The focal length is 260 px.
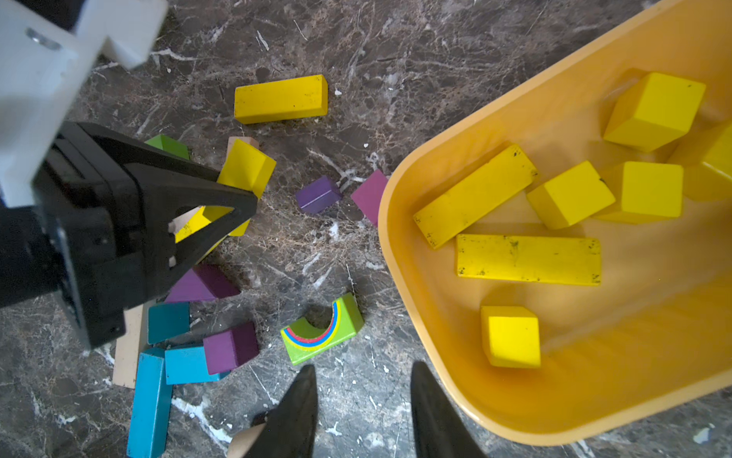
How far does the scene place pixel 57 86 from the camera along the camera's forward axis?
0.282 feet

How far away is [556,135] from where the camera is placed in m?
0.201

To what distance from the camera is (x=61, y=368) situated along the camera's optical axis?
0.289 metres

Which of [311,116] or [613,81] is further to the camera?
[311,116]

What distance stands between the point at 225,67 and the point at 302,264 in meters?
0.215

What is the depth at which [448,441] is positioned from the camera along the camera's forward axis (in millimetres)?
62

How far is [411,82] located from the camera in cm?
23.2

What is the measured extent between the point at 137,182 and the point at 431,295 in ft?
0.613

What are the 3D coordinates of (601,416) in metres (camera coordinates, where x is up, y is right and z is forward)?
(-0.086, 0.116, 0.130)

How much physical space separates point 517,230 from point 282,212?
0.200m

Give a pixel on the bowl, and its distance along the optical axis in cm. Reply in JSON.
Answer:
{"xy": [395, 247], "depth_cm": 16.5}

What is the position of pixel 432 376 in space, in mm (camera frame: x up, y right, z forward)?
(-45, 22, 86)

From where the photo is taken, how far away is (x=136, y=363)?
0.823 ft

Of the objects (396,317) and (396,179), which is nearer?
(396,179)

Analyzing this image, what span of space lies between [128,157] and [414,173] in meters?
0.166

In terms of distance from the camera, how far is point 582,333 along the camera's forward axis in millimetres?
185

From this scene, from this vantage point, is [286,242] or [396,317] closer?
[396,317]

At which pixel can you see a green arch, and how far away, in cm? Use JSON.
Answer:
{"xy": [330, 344], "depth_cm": 19.9}

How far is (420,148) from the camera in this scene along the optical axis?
0.158 metres
